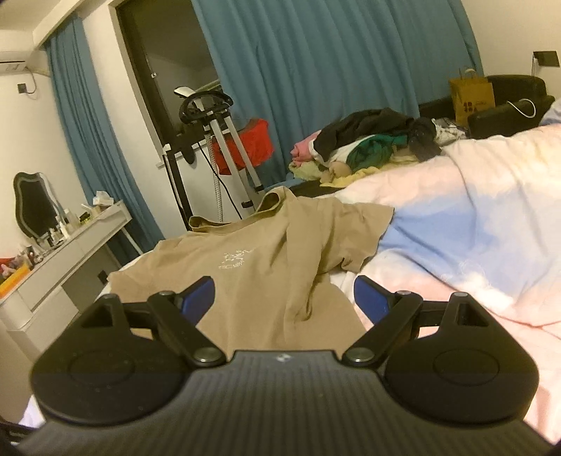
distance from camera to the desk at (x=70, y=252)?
about 1.05 meters
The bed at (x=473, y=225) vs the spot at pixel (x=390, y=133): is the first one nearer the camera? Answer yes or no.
yes
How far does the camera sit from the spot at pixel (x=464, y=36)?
about 1.11 meters
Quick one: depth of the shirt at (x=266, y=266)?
about 0.41 meters
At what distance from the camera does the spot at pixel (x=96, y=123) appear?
about 1.43 meters
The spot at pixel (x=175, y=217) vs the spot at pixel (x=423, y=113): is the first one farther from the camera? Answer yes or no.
yes
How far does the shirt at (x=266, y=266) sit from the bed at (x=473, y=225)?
about 0.34 meters
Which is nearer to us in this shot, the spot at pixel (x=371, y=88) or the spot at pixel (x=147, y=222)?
the spot at pixel (x=371, y=88)
